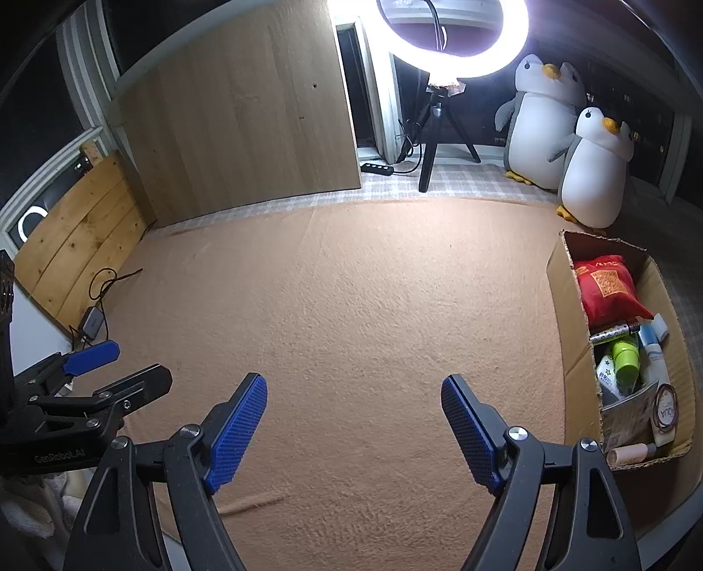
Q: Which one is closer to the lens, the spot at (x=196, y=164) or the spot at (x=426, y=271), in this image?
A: spot at (x=426, y=271)
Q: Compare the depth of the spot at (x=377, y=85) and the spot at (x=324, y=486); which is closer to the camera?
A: spot at (x=324, y=486)
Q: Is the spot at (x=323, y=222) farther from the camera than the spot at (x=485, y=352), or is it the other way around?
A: spot at (x=323, y=222)
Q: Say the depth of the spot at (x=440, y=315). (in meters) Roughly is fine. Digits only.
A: 0.28
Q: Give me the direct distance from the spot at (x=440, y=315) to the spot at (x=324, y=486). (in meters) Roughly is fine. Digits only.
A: 0.21
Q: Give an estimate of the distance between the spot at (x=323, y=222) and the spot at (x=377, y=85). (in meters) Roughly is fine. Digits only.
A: 0.29
